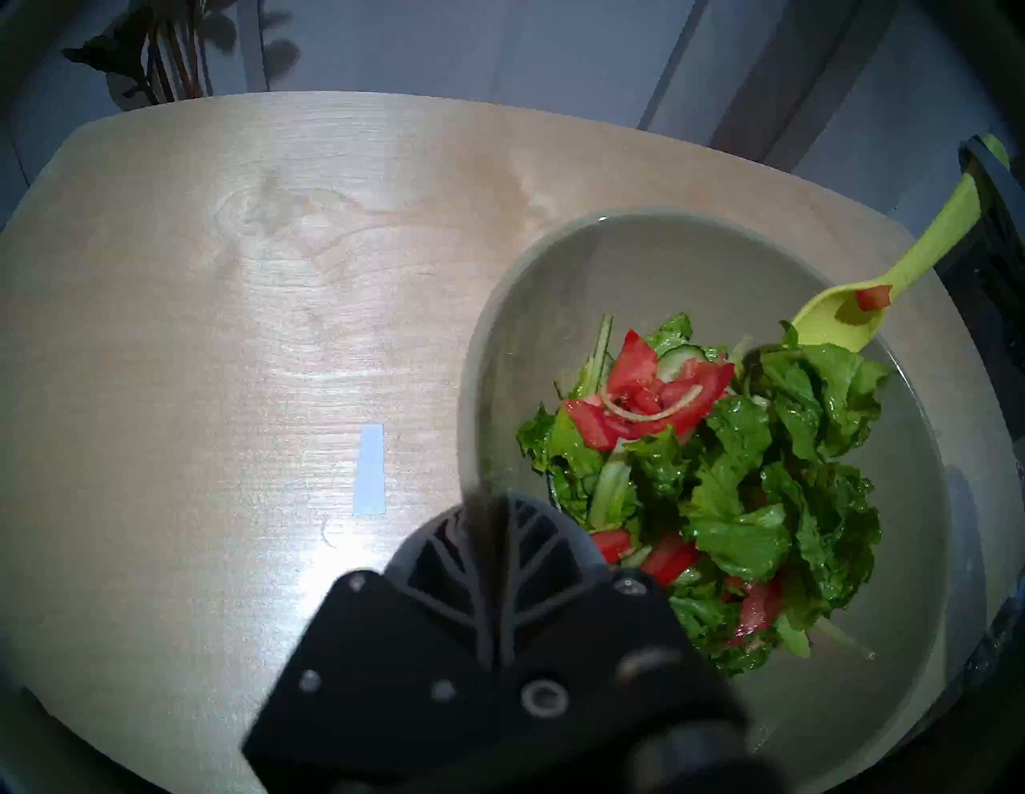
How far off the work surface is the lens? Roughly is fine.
192mm
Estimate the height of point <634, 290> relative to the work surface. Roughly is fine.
71mm
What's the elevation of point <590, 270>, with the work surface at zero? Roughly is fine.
82mm
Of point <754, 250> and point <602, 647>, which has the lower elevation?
point <754, 250>
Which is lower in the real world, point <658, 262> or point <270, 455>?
point <270, 455>
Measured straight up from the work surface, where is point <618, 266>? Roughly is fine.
81mm
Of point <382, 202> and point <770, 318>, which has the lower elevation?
point <382, 202>
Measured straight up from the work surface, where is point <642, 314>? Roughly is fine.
62mm
